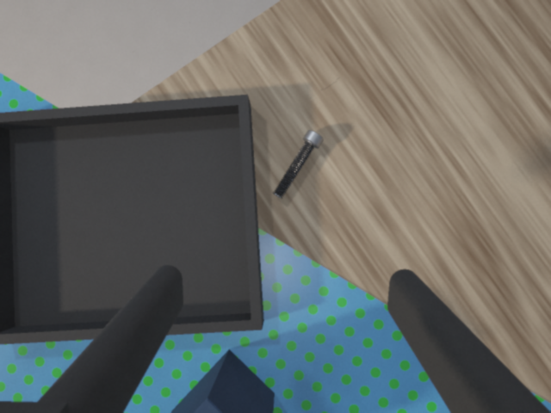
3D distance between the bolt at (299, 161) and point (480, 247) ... 5.2 inches
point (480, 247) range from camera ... 9.0 inches
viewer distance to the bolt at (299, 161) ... 8.9 inches
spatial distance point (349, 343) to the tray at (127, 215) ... 6.7 inches
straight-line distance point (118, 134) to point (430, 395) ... 10.5 inches
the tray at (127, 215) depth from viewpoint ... 9.1 inches
